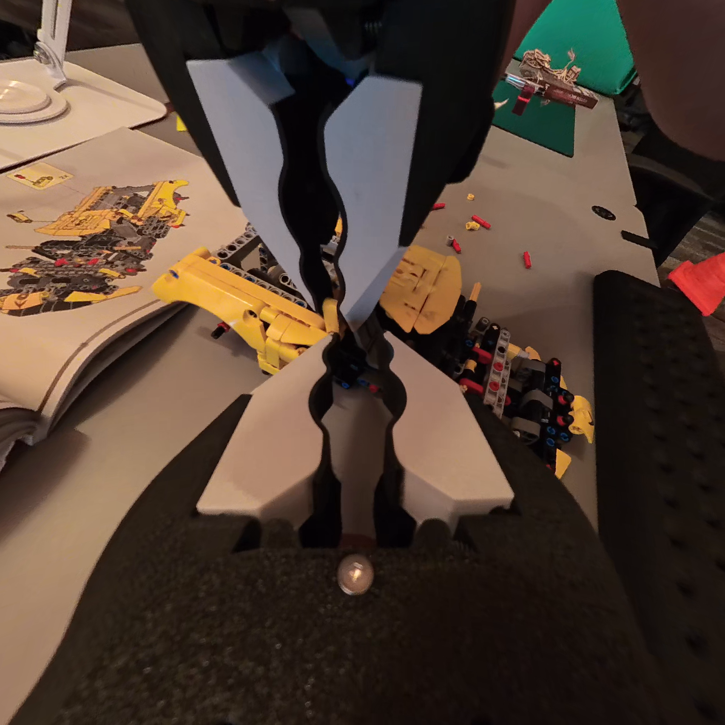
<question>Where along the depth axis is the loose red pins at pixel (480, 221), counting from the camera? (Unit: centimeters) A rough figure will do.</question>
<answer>34 centimeters</answer>
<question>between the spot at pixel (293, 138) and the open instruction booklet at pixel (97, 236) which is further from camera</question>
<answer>the open instruction booklet at pixel (97, 236)</answer>
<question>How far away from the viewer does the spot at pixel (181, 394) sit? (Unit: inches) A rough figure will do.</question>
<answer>7 inches</answer>
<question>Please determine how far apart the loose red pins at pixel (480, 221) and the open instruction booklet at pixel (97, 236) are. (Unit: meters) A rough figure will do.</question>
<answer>0.35 meters</answer>
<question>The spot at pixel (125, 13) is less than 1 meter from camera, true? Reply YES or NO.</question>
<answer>NO</answer>
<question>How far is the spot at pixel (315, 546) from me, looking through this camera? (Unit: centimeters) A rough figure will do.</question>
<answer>14 centimeters</answer>
